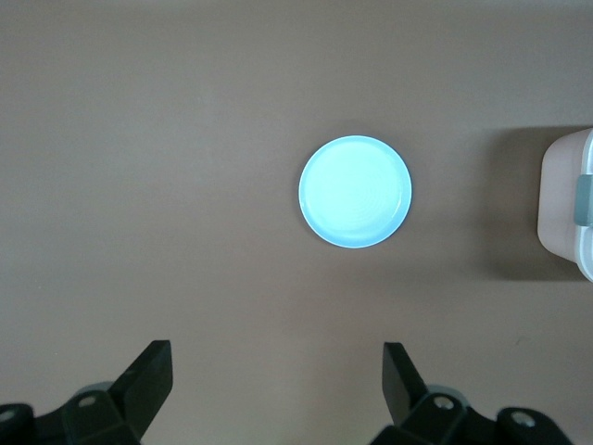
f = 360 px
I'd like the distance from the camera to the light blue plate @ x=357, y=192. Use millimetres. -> 608
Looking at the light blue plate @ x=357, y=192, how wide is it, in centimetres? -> 18.8
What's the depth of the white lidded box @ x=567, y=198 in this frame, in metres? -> 0.502
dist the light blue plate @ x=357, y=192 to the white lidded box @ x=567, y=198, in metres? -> 0.301
